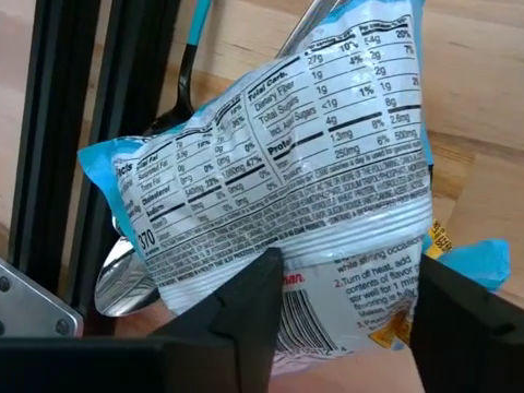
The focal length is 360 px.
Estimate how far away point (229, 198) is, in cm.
10.4
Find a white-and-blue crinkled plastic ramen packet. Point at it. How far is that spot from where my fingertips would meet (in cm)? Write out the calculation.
Where the fingertips would meet: pixel (339, 262), depth ≈ 11.0 cm
White-and-blue crinkled plastic ramen packet: pixel (289, 173), depth ≈ 9.4 cm
Forward = object depth − fingertip depth = 9.4 − 11.0 = -1.6 cm
Right of the fingertips ≈ -1.5 cm
Down from the fingertips ≈ -2.6 cm
Distance = √(forward² + right² + down²) = √((-1.6)² + (-1.5)² + (-2.6)²) = 3.4 cm
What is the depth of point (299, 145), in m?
0.09
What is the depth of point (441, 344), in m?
0.07
